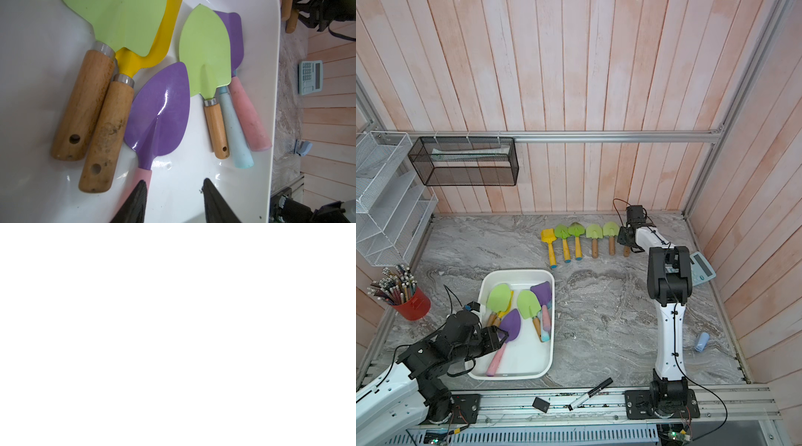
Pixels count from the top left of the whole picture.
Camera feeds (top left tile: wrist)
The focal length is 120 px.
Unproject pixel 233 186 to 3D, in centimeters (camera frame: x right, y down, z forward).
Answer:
(9.2, 10.6, 19.4)

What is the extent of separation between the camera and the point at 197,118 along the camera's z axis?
0.181 m

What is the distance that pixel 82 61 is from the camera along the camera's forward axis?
0.106 meters

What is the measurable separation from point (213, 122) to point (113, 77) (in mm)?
135

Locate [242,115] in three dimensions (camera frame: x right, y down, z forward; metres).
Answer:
(0.093, 0.002, 0.170)

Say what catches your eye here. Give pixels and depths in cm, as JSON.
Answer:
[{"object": "white storage box", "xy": [259, 96], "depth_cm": 18.0}, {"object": "pink handle", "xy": [145, 176], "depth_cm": 12.8}]

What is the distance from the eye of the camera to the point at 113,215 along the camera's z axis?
0.122m

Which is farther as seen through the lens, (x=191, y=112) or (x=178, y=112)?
(x=191, y=112)

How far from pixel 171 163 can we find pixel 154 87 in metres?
0.089

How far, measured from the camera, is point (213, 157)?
203 millimetres

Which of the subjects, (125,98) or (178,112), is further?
(178,112)

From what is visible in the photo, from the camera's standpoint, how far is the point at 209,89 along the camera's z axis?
0.173 metres

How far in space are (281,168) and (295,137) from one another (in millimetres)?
157

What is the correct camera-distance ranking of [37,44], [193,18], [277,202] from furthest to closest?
1. [277,202]
2. [193,18]
3. [37,44]

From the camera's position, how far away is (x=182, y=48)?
15.0 centimetres

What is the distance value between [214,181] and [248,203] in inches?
2.02

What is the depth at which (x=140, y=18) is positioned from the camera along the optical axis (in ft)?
0.362

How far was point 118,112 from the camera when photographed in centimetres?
10.1
